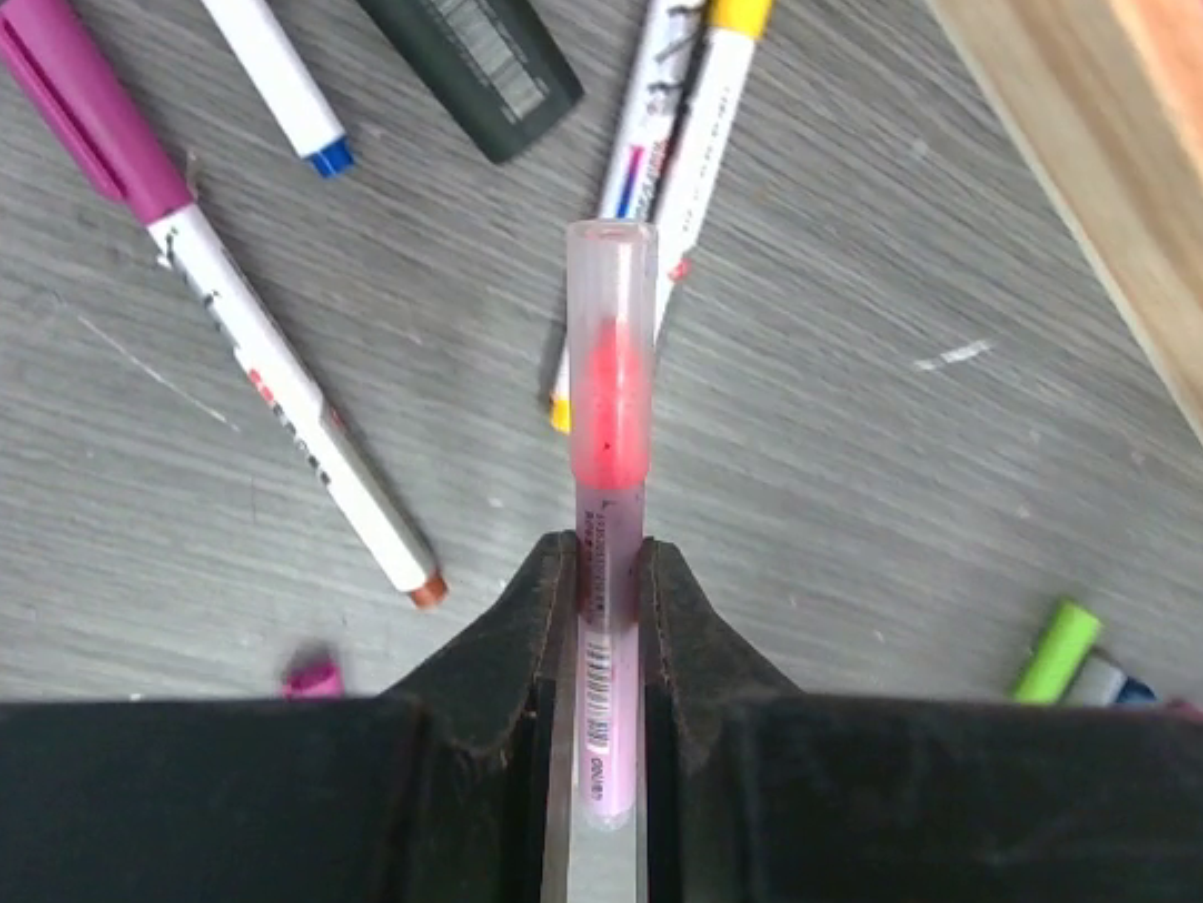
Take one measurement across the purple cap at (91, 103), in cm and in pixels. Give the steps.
Physical span: about 1.4 cm
Edges: (54, 129), (120, 85)
Span in the image = sqrt((120 - 54)^2 + (129 - 85)^2) = 79 px
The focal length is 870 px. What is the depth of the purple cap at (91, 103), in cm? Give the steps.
Distance = focal length * physical span / span in the image = 870 * 1.4 / 79 = 15.4 cm
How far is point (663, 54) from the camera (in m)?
0.174
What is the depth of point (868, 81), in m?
0.198
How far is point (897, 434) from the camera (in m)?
0.237
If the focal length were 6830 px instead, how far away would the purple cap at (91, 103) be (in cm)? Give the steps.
Distance = focal length * physical span / span in the image = 6830 * 1.4 / 79 = 121.0 cm
